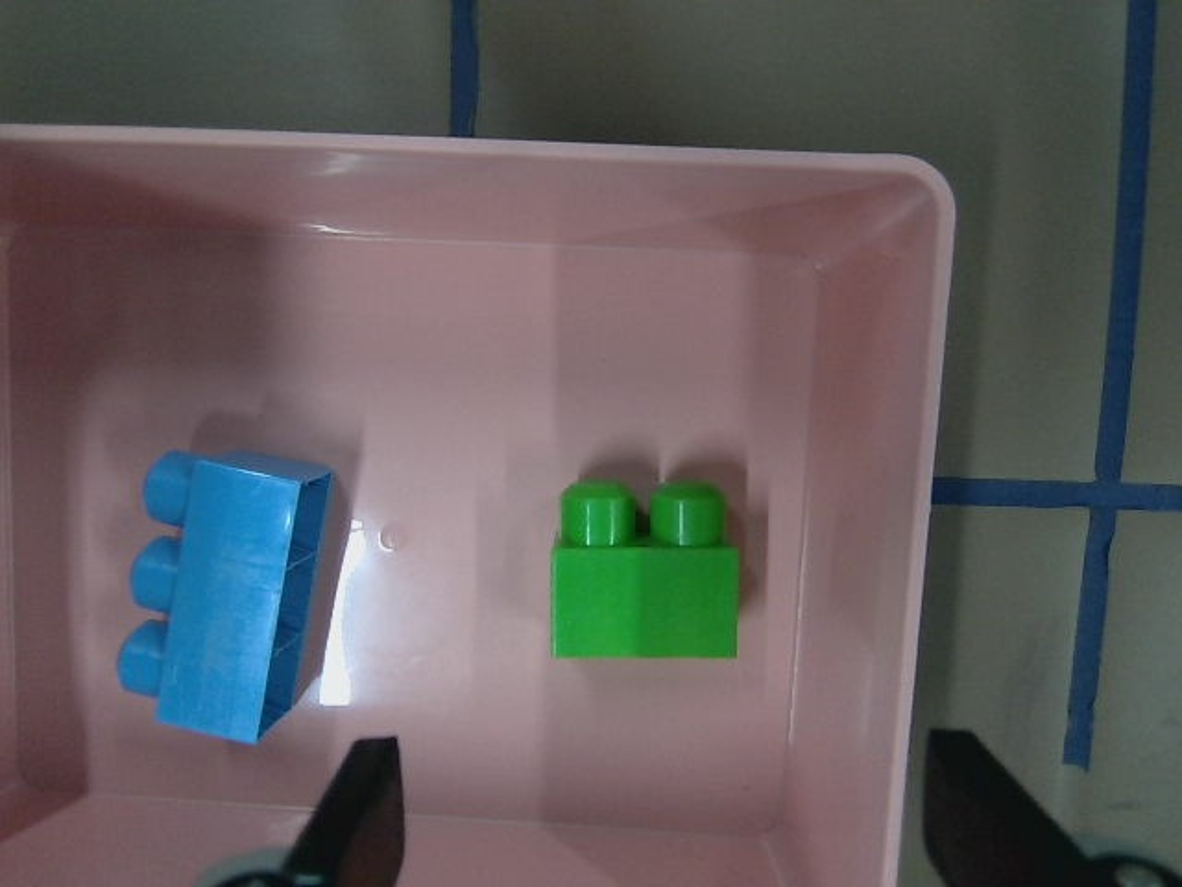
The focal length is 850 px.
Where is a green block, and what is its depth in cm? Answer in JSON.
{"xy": [654, 595], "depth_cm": 28.7}
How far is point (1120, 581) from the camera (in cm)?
32.0
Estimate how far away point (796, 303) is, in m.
0.310
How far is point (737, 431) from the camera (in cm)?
31.5
